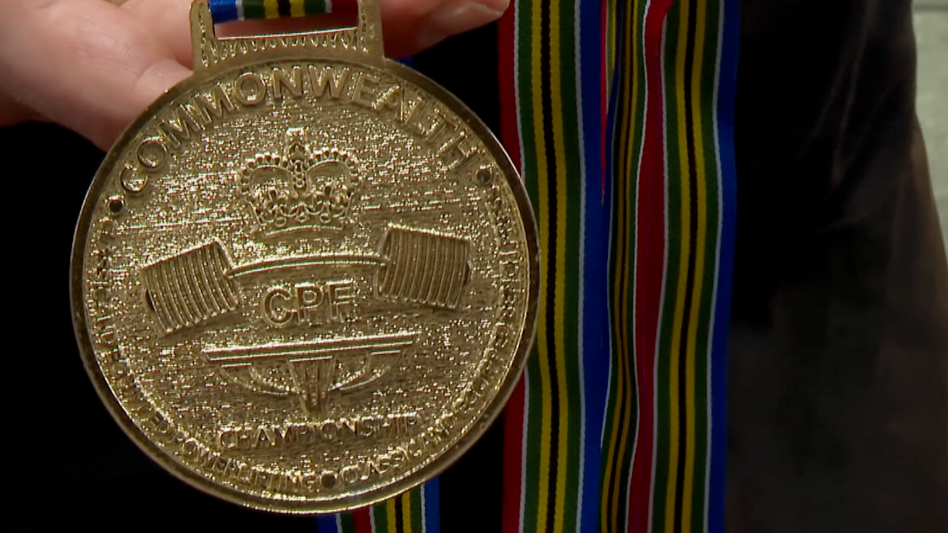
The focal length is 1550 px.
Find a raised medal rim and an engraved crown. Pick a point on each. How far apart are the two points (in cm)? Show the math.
Raised medal rim: at (350, 498), depth ≈ 26.8 cm
Engraved crown: at (300, 186), depth ≈ 25.9 cm
Gap in the image plane ≈ 5.4 cm
Depth gap = 26.8 − 25.9 = 0.9 cm
Straight-line distance = √(gap in the image plane² + depth gap²) = √(5.4² + 0.9²) = 5.5 cm
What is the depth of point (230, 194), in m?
0.259
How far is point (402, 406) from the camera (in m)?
0.269
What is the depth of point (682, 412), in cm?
32.8
